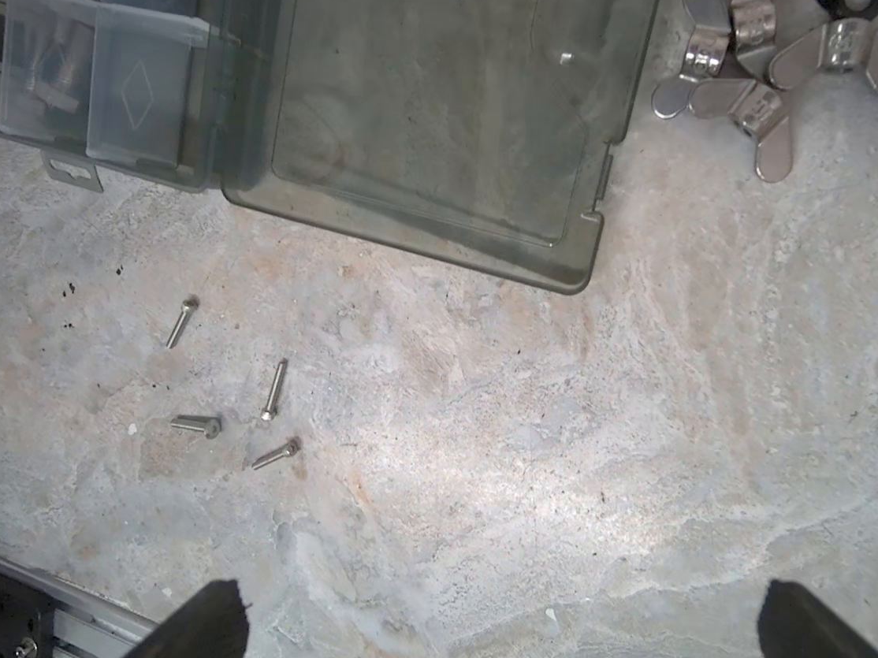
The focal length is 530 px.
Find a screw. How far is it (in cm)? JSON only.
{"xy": [269, 409], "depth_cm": 33.6}
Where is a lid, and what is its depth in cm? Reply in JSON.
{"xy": [464, 5], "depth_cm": 27.8}
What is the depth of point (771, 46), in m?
0.229
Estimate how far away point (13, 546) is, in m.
0.424
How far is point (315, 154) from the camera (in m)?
0.312
